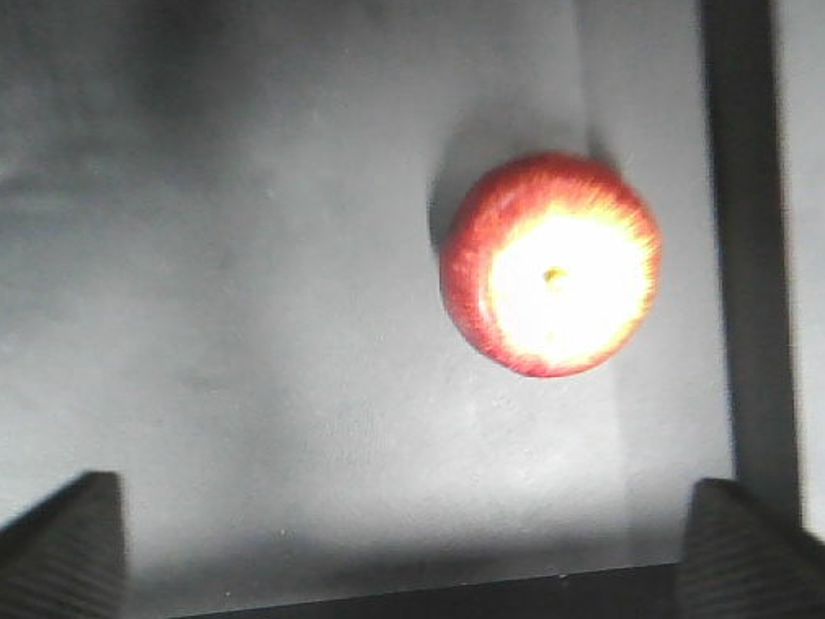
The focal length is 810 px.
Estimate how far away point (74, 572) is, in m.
0.101
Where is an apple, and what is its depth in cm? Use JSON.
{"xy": [549, 255], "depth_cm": 25.3}
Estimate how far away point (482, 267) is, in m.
0.257
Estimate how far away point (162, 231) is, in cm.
32.8
